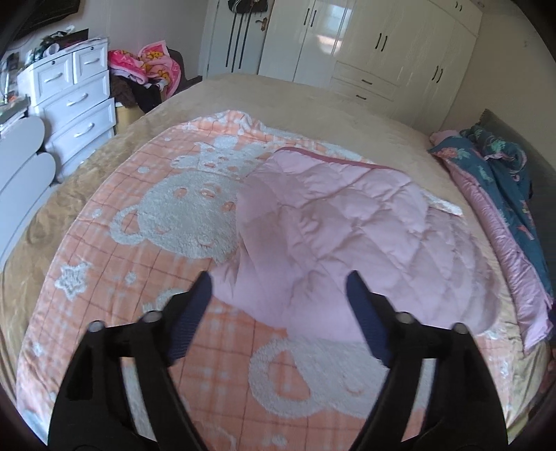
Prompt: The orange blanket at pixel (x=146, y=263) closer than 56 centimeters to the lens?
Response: yes

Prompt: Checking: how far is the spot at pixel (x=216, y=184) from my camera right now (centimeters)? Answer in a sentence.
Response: The camera is separated from the spot at pixel (x=216, y=184) by 38.4 centimeters.

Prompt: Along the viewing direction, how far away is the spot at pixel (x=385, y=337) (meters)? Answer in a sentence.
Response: The distance from the camera to the spot at pixel (x=385, y=337) is 0.062 meters.

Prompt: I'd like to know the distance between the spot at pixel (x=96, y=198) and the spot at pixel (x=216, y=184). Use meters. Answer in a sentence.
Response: A straight line from the spot at pixel (x=96, y=198) to the spot at pixel (x=216, y=184) would be 0.239 meters long.

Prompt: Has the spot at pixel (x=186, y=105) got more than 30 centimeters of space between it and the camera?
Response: yes

